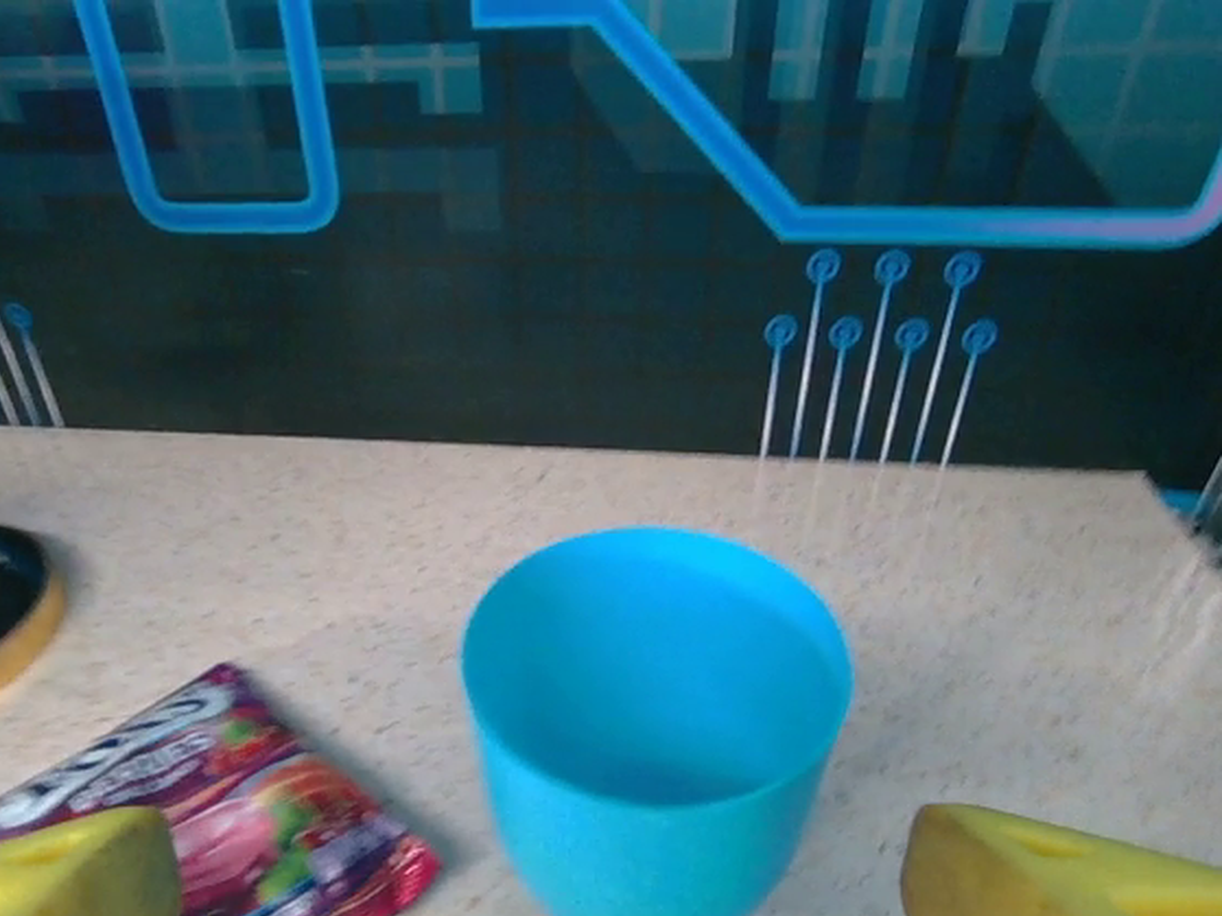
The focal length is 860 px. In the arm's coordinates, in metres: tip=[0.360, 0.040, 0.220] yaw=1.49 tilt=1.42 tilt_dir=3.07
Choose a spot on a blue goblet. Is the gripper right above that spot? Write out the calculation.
Blue goblet: pixel (661, 678)
Where the gripper would land: below the image
Error right in the image ≈ 0.030 m
Error up in the image ≈ 0.103 m
Image right, in the arm's axes = (cos(yaw), sin(yaw)) = (cos(1.49), sin(1.49)) = (0.081, 0.997)
Image up, in the arm's axes = (-sin(yaw), cos(yaw)) = (-0.997, 0.081)
Move = error right * image right + error up * image up = 0.030 * (0.081, 0.997) + 0.103 * (-0.997, 0.081) = (-0.100, 0.038) m
Goal = tip + move = (0.360, 0.040) + (-0.100, 0.038) = (0.260, 0.078) m
Length of the move = sqrt((-0.100)^2 + 0.038^2) = 0.107 m
Lined up (within 0.02 m)? 0.107 >= 0.02, so no
